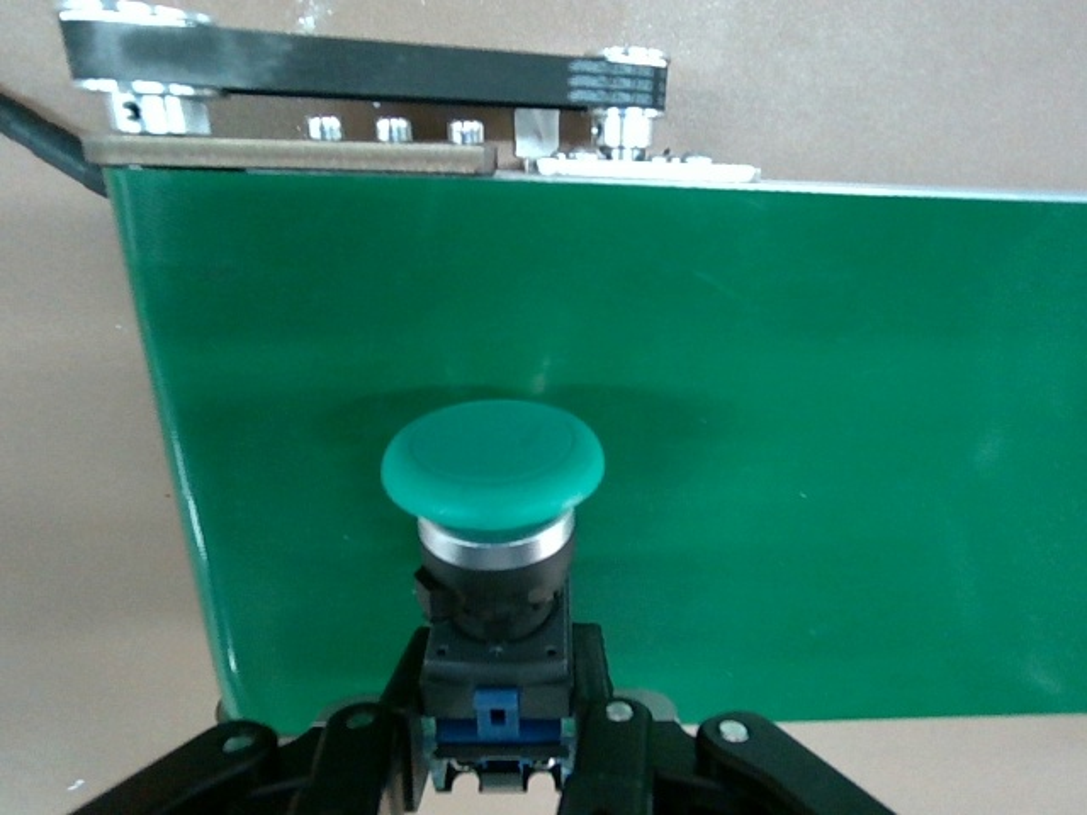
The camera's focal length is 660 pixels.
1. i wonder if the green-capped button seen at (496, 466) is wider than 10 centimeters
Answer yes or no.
No
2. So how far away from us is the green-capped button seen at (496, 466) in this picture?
5.0 inches or so.
